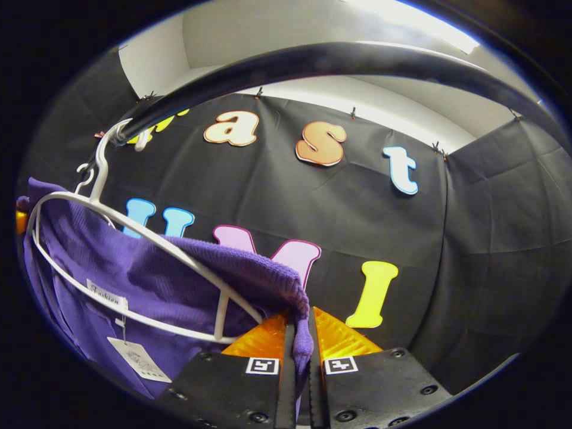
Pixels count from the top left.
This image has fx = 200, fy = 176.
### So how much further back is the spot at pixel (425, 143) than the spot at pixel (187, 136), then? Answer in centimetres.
17.6cm

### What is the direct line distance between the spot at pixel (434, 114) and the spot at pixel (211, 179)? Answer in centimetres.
234.6cm

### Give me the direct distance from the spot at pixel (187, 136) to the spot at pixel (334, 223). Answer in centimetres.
71.0cm

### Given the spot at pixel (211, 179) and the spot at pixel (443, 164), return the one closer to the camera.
the spot at pixel (211, 179)

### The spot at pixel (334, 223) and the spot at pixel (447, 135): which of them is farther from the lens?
the spot at pixel (447, 135)

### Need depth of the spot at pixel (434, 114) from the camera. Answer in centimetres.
137.2cm

